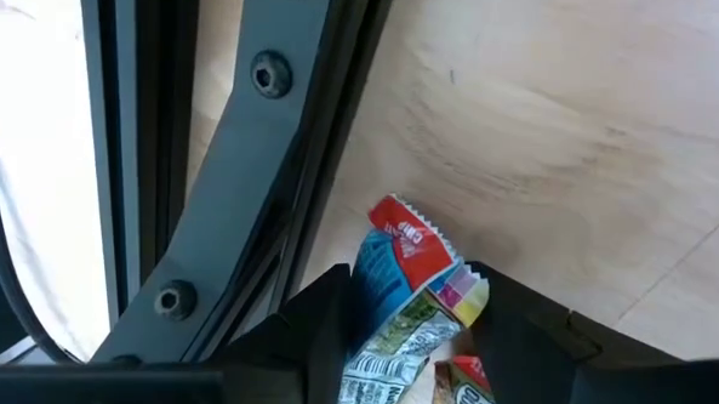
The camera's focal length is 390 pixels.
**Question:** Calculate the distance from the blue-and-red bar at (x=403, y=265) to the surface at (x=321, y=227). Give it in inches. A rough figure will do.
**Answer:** distance from the blue-and-red bar at (x=403, y=265) to the surface at (x=321, y=227) is roughly 2 inches

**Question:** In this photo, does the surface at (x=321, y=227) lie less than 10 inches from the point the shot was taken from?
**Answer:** Yes.

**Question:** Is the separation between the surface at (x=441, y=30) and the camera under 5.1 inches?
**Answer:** Yes.

